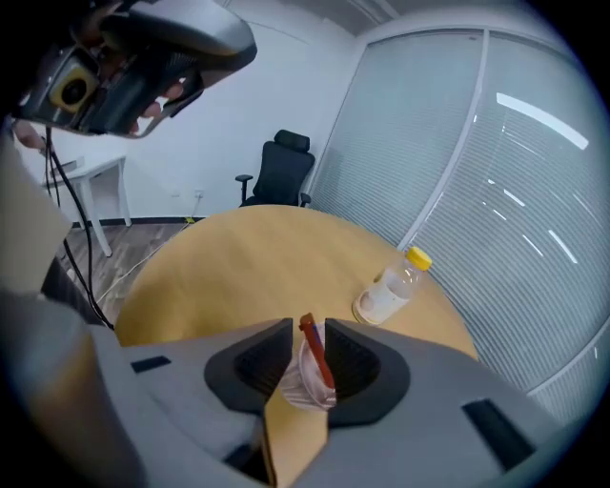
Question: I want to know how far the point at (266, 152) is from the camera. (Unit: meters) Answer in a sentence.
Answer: The range from the camera to the point at (266, 152) is 1.268 m.

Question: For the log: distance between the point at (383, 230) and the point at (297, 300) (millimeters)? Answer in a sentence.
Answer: As the crow flies, the point at (383, 230) to the point at (297, 300) is 776 mm.

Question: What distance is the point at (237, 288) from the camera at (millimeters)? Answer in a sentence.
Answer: The range from the camera to the point at (237, 288) is 235 mm.

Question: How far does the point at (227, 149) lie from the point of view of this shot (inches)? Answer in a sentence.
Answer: The depth of the point at (227, 149) is 45.0 in.

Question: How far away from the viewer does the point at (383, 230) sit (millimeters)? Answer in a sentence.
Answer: In camera coordinates, the point at (383, 230) has a depth of 828 mm.

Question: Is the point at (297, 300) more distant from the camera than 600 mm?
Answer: No

